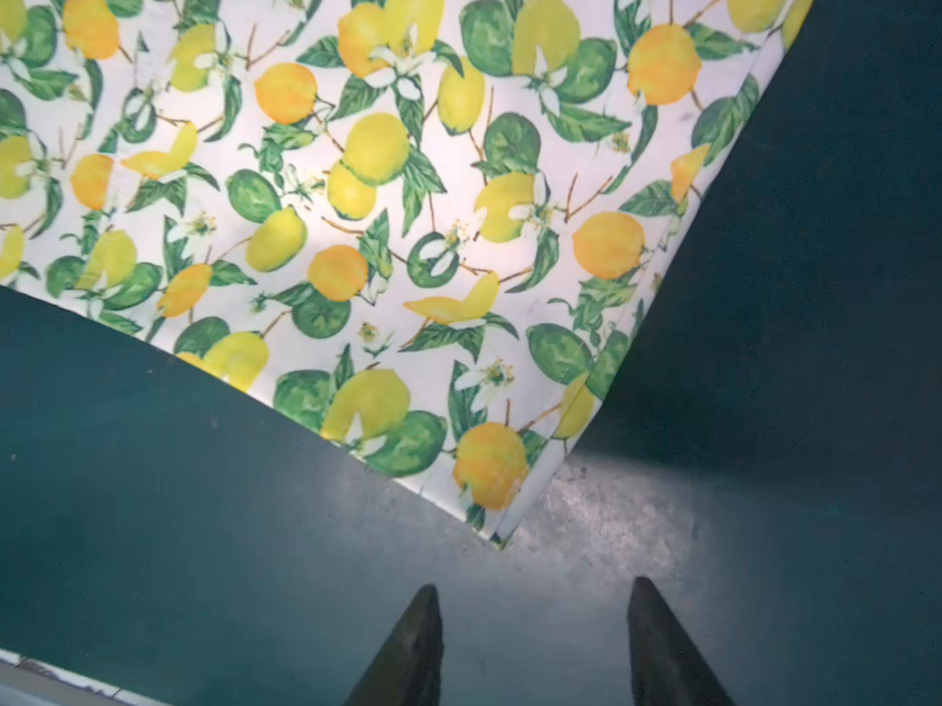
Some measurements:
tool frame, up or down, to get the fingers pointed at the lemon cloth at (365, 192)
You'd move up.

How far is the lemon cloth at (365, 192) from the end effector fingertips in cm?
It's 13.5 cm.

